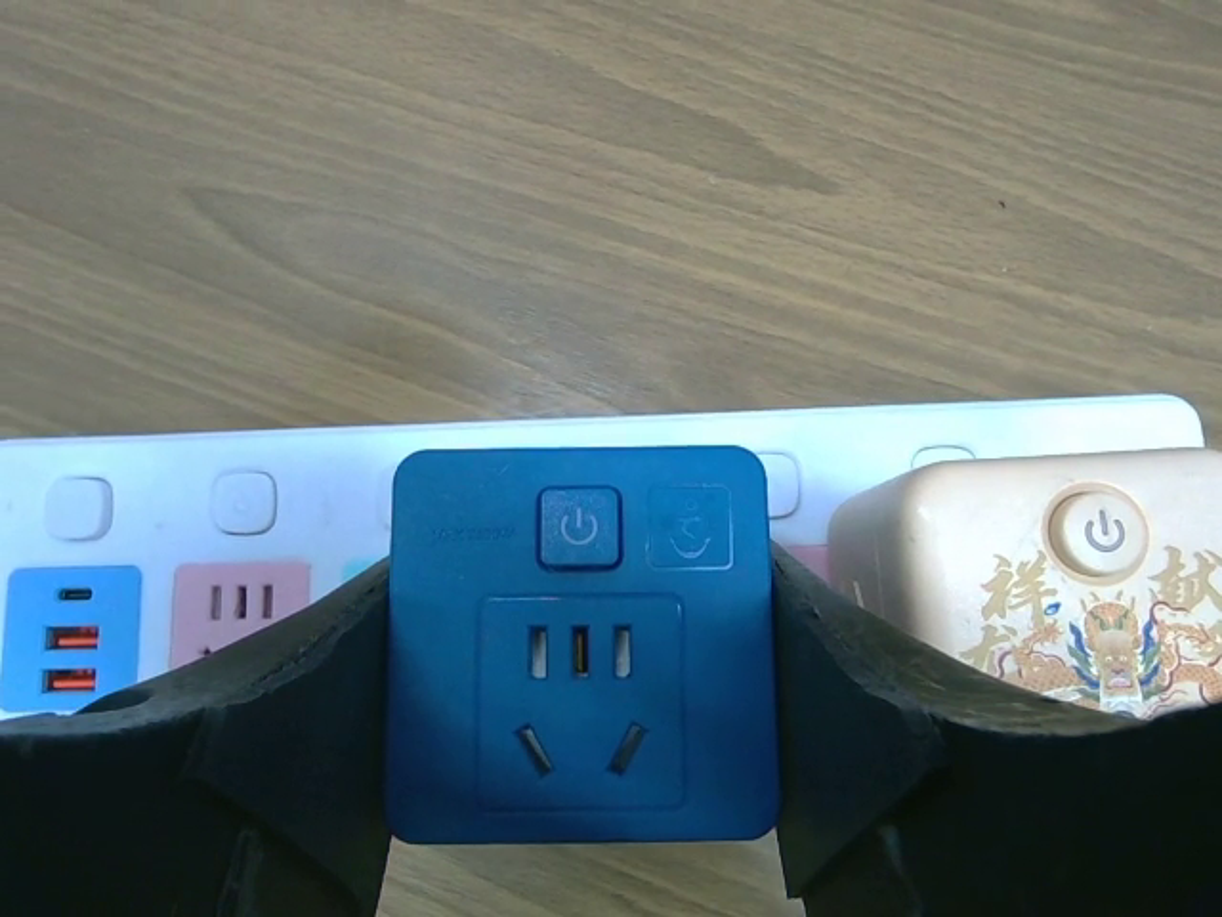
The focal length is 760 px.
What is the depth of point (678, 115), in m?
0.207
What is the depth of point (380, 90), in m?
0.214
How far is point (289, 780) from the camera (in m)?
0.085
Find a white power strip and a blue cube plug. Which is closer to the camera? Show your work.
White power strip: pixel (149, 549), depth ~ 17.8 cm
Blue cube plug: pixel (583, 692), depth ~ 10.8 cm
Compare the depths: 10.8 < 17.8
Closer to the camera: blue cube plug
